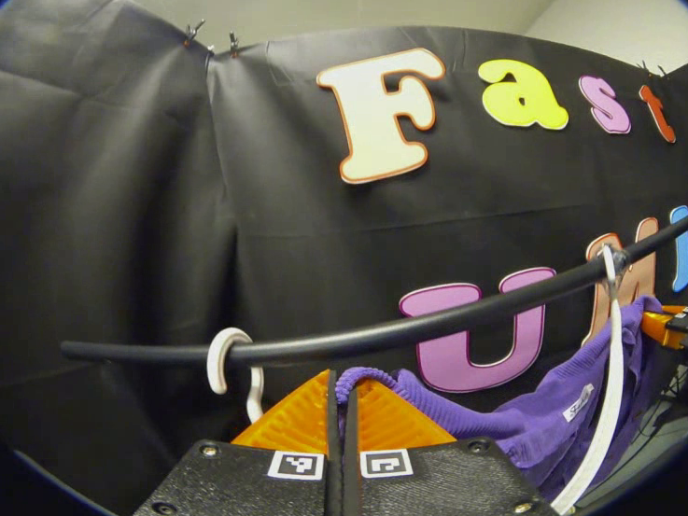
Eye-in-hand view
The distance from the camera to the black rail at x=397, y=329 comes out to 14.3 centimetres.
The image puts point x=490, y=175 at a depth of 48.1 centimetres.
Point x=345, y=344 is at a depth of 14.1 centimetres.
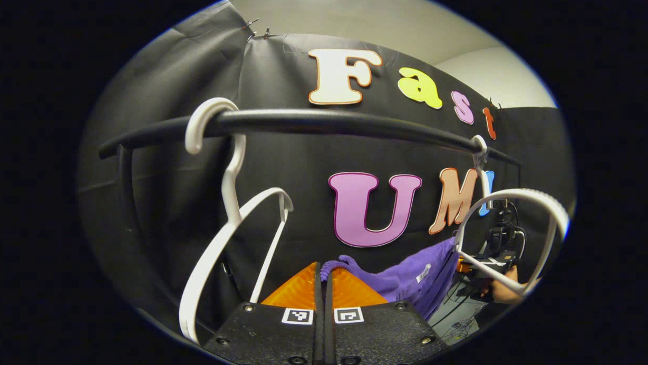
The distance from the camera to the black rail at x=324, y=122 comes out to 9.1 centimetres.
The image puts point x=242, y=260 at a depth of 42.2 centimetres.
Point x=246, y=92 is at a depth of 40.9 centimetres.
